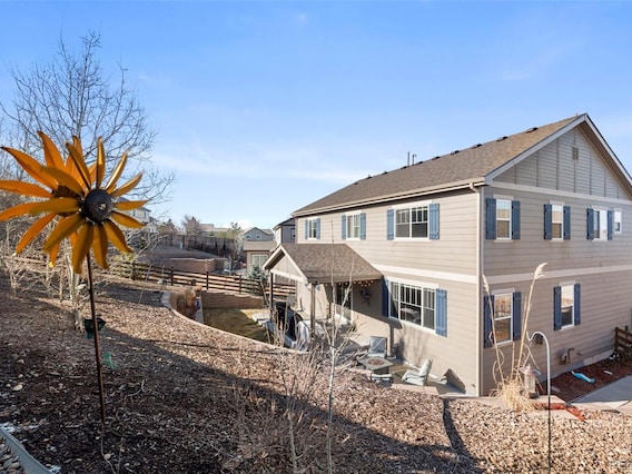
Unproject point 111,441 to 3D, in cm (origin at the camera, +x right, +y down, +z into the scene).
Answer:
(-202, 203, 336)

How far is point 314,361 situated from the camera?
4.41 meters

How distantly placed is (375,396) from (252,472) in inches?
135

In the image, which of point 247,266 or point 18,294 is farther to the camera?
point 247,266

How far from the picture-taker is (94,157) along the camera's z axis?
927 centimetres

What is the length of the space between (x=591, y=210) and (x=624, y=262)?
3505 mm

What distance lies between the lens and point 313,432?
408 cm

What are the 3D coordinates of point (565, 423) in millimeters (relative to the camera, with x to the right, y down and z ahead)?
(4525, 3372, 5889)

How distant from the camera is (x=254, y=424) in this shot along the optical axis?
3711mm

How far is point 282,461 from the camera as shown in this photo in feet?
11.2

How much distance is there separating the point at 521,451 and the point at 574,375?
7.82 m

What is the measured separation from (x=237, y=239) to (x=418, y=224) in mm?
32370

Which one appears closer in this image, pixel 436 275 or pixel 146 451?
pixel 146 451

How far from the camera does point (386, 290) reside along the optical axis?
40.2 feet

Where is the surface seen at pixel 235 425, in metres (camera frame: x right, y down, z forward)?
(-0.95, 2.25, 3.99)

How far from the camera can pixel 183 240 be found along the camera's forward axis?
132 feet

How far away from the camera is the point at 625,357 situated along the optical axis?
11.9 metres

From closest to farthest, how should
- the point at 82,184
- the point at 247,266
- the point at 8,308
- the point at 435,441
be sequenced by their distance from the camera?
the point at 82,184
the point at 435,441
the point at 8,308
the point at 247,266

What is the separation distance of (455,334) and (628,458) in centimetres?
467

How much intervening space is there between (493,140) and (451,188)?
4820mm

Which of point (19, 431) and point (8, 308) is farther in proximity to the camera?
point (8, 308)

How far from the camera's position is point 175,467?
10.3ft

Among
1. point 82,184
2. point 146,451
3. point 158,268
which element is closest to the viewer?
point 82,184
